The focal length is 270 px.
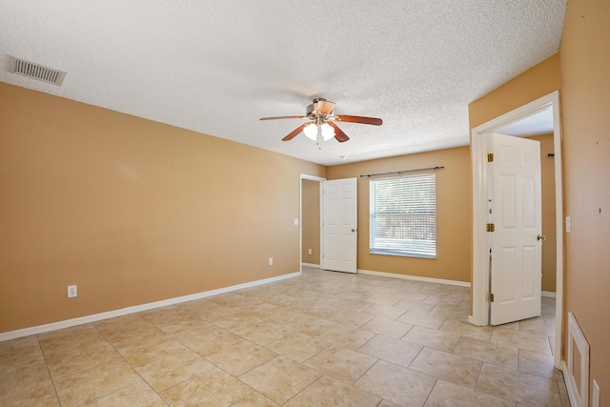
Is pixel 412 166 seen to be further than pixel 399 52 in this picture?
Yes

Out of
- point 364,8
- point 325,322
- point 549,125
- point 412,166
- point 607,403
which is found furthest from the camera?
point 412,166

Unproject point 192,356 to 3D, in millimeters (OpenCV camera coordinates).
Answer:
(-975, 1325, 2330)

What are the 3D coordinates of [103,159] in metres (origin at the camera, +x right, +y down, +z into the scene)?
(-2.43, -0.53, 3.25)

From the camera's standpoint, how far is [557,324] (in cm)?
212

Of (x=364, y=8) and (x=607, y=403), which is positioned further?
(x=364, y=8)

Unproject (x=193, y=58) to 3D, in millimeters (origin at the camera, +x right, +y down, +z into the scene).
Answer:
(-930, -1204, 2242)

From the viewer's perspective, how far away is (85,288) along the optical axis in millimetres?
3059

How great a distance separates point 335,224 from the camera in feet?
20.4

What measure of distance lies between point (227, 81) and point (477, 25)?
2.08m

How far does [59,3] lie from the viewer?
167 centimetres

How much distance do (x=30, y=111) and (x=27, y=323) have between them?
85.5 inches

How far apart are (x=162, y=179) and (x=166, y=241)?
86cm

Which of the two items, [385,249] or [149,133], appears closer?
[149,133]

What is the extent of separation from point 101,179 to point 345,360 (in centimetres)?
334

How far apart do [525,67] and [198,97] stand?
314 centimetres

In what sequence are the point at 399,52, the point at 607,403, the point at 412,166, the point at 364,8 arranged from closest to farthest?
the point at 607,403, the point at 364,8, the point at 399,52, the point at 412,166

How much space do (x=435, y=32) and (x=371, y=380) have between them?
255 centimetres

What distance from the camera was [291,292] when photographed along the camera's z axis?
4.42 m

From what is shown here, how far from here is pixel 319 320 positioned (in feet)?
10.4

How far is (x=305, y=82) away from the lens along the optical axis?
260 cm

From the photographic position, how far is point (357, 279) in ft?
17.5

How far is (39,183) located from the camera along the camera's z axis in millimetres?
2826
